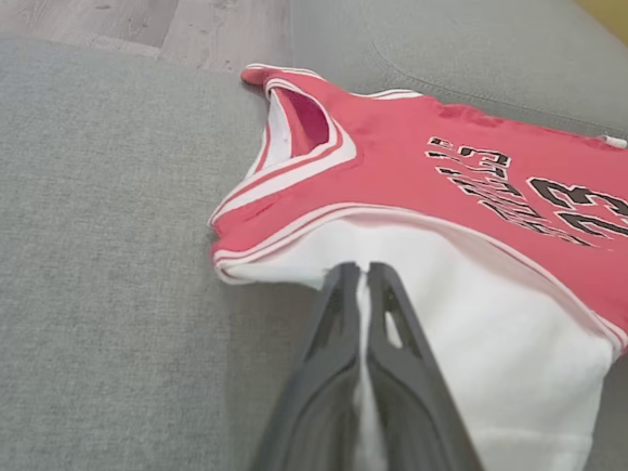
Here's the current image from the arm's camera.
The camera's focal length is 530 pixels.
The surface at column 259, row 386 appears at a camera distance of 20 cm.
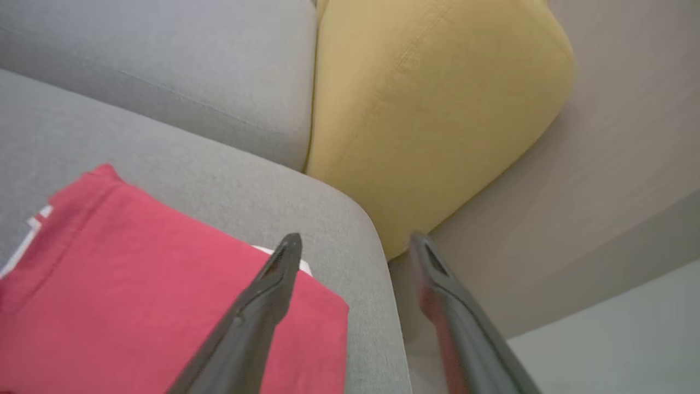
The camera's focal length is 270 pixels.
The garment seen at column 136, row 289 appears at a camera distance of 13 cm.
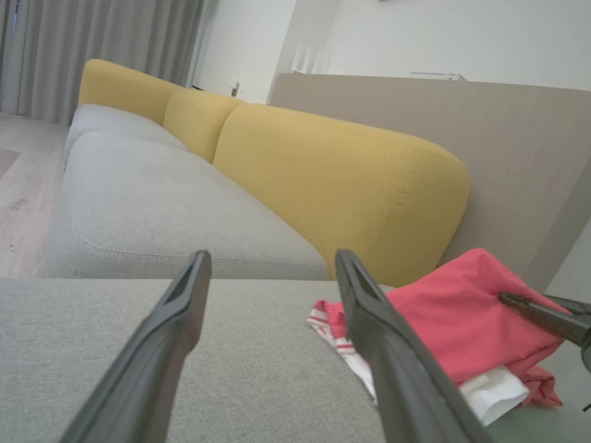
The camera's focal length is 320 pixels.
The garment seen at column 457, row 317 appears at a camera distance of 33 cm.
